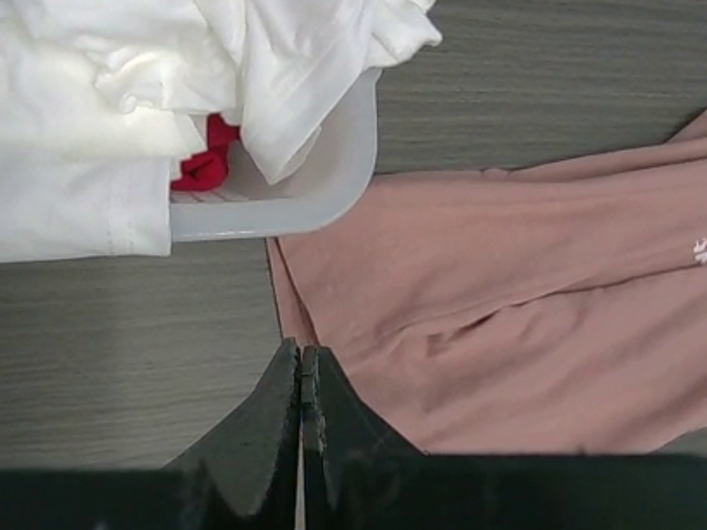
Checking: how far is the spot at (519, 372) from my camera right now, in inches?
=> Estimated at 15.7 inches.
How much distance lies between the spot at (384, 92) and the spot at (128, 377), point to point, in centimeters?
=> Just about 21.1 centimeters.
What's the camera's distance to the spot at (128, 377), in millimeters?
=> Maybe 331 millimeters.
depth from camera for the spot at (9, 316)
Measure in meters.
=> Roughly 0.314 meters from the viewpoint.
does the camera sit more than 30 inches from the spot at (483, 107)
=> No.
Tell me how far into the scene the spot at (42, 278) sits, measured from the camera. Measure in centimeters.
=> About 32.1 centimeters.
